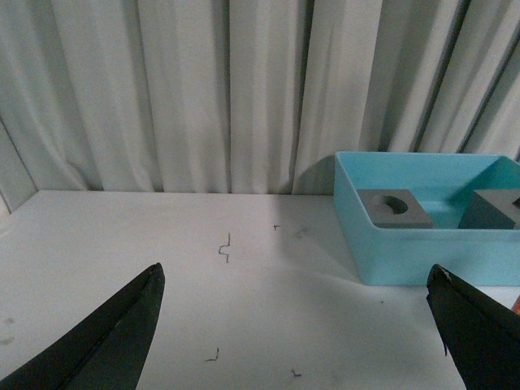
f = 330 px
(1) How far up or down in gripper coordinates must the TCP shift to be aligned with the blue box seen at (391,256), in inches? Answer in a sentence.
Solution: The gripper should go 7.8 in down.
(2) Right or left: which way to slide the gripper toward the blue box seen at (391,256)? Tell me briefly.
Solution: My answer: right.
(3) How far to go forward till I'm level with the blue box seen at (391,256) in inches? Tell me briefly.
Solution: Roughly 9.5 in.
